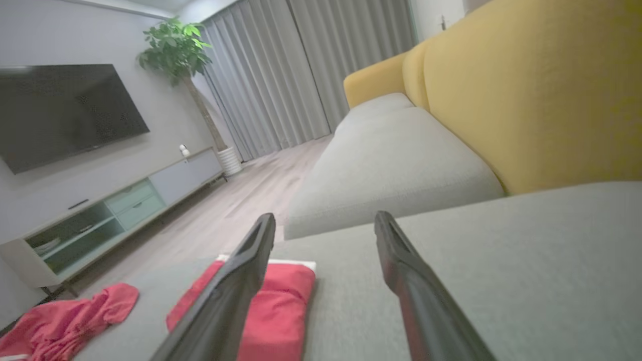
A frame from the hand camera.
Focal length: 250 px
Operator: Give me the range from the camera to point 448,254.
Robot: 30.0 cm
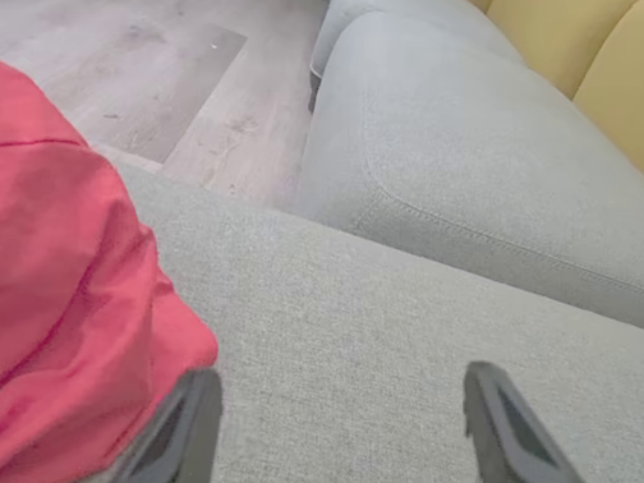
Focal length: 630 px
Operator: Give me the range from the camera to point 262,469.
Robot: 23.3 cm
